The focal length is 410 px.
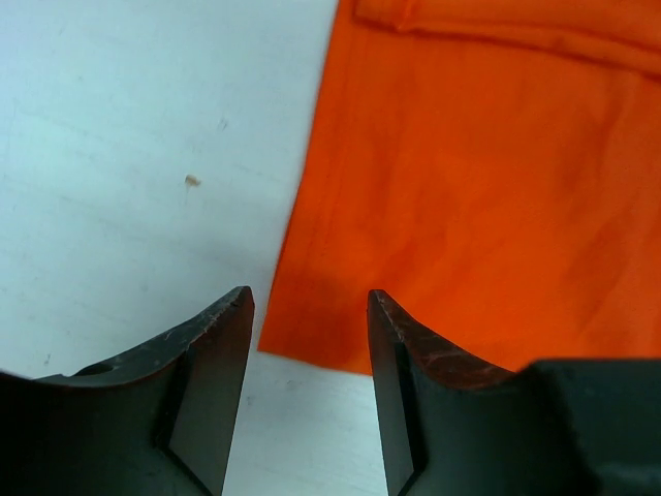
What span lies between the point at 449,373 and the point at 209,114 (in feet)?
0.515

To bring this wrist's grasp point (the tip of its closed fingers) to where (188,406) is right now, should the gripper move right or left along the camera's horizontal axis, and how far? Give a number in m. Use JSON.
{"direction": "left", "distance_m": 0.023}

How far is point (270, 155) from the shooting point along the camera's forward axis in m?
0.184

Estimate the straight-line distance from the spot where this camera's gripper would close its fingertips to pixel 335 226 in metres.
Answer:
0.048

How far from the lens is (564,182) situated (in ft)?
0.606

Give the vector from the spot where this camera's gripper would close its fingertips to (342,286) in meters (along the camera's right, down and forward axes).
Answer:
(0.014, -0.001, 0.039)

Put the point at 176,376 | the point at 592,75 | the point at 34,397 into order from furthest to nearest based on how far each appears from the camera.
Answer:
the point at 592,75
the point at 176,376
the point at 34,397

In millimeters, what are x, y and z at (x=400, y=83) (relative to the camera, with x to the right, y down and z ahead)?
(35, -76, 182)

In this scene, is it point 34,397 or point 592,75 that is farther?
point 592,75

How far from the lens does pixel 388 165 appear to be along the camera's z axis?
0.607ft

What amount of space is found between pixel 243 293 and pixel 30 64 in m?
0.149

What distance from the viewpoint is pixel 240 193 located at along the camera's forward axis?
0.185 meters

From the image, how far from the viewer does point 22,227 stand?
0.608 ft

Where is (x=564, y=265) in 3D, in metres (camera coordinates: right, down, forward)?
(0.113, 0.006, 0.187)

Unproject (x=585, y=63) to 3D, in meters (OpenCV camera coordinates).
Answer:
(0.118, -0.085, 0.181)

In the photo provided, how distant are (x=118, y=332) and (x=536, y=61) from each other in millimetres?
229

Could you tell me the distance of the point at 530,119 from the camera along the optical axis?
0.600ft

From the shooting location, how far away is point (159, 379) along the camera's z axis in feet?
0.231

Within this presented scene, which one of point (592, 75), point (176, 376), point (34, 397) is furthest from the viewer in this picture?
point (592, 75)

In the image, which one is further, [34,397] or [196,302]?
[196,302]

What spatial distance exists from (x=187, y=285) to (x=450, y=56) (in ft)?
0.522

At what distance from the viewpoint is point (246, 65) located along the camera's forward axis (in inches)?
7.15

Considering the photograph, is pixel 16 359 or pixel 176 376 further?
pixel 16 359

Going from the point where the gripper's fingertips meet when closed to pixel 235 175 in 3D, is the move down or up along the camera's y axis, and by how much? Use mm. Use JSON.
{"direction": "up", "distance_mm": 52}

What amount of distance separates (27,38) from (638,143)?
280 mm

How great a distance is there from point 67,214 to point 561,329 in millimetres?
236

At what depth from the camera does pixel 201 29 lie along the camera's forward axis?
180mm
